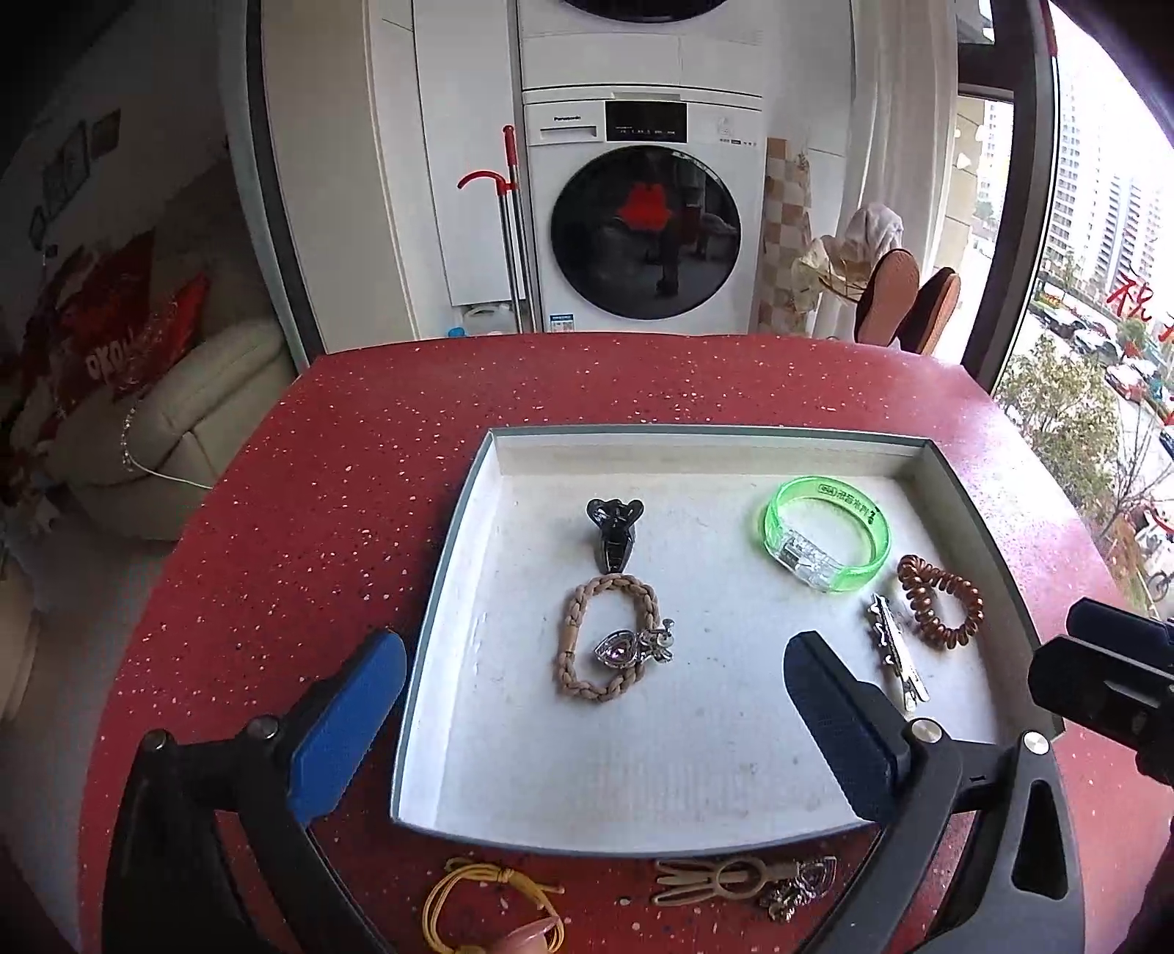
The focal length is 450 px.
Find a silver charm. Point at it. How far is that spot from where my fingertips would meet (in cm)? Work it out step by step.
Where the fingertips would meet: at (591, 620), depth: about 13.1 cm
Silver charm: at (625, 647), depth: about 18.8 cm
Forward = object depth - fingertip depth = 18.8 - 13.1 = 5.7 cm
Right of the fingertips: about 1.4 cm
Down from the fingertips: about 2.8 cm
Straight-line distance = sqrt(forward^2 + right^2 + down^2) = sqrt(5.7^2 + 1.4^2 + 2.8^2) = 6.5 cm
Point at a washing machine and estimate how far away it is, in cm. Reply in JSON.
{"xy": [646, 183], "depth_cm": 91.7}
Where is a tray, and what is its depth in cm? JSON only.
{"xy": [703, 759], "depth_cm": 15.7}
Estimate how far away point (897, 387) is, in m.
0.352
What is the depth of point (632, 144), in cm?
84.0
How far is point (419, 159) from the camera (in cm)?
82.9
